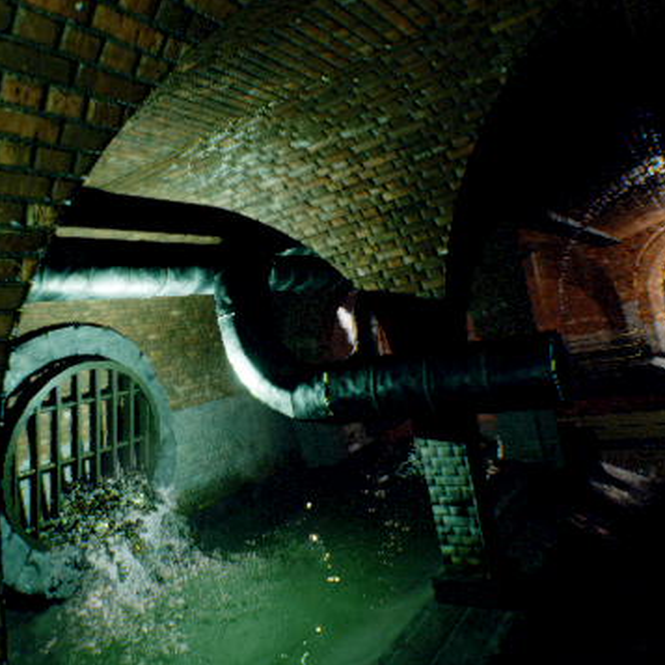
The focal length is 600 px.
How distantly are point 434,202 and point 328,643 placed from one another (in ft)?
14.2

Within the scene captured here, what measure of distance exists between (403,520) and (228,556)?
2.93m

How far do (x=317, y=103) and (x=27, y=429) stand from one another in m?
5.46

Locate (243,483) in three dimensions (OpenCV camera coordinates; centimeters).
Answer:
(-166, 269, 1065)

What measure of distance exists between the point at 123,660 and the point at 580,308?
21516mm

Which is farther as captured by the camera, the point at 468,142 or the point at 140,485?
the point at 140,485

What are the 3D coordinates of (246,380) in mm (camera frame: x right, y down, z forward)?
(-953, 516, 6361)

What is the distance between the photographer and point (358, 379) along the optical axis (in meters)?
5.72

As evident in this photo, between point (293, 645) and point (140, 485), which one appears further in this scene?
point (140, 485)

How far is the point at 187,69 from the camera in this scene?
339cm

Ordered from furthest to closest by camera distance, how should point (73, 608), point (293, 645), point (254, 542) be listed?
point (254, 542) → point (73, 608) → point (293, 645)

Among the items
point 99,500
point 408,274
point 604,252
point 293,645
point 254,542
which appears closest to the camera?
point 408,274

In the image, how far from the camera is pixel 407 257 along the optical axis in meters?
5.59

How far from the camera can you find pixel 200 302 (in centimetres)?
961

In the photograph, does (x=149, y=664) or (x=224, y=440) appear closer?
(x=149, y=664)

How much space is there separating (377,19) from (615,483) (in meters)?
8.10

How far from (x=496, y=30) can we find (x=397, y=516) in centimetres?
808

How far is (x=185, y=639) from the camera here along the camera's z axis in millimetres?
6748

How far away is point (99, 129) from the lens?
1.91 meters

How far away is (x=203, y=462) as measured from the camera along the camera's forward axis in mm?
9845

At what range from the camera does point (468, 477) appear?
5820mm

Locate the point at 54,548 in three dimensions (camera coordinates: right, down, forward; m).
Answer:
(-3.45, 2.68, 7.00)

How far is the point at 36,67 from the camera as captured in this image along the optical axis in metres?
1.63
